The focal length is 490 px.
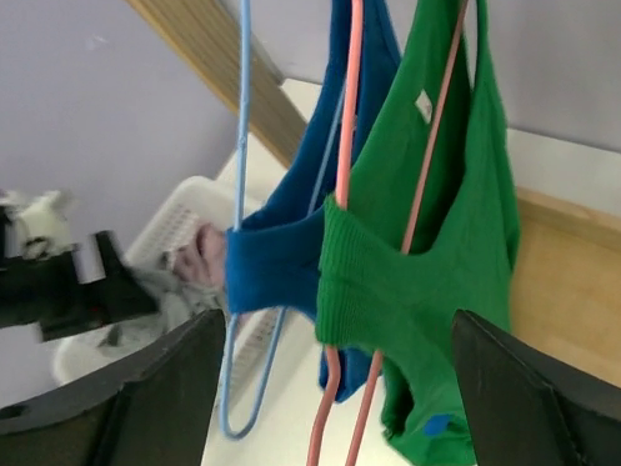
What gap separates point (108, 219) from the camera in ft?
2.650

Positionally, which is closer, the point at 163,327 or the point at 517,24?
the point at 517,24

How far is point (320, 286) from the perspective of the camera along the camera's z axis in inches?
7.10

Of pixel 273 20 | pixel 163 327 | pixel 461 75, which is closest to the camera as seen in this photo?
pixel 461 75

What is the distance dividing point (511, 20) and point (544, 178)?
20.9 centimetres

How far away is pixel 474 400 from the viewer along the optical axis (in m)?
0.122

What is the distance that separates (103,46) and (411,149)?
60.7 cm

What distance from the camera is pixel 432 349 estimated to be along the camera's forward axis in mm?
275

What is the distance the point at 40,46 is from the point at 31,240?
0.302 metres

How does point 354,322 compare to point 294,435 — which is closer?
point 354,322

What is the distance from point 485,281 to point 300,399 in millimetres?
355

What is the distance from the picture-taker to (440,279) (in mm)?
267

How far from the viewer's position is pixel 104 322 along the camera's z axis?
0.533 m

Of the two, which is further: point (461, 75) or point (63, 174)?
point (63, 174)

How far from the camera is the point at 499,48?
0.569m

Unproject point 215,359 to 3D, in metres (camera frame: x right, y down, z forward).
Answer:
(-0.027, 0.037, 0.142)

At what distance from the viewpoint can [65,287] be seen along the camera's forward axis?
0.500 meters

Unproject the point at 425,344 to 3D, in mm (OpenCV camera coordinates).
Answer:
(63, 61, 261)

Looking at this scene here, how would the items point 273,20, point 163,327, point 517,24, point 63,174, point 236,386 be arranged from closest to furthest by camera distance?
point 517,24
point 163,327
point 236,386
point 63,174
point 273,20

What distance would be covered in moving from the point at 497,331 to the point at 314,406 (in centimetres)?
53.4

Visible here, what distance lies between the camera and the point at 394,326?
218mm

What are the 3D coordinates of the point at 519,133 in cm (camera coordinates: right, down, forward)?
(29.4, -14.1, 67.5)

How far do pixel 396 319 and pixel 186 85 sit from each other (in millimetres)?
720
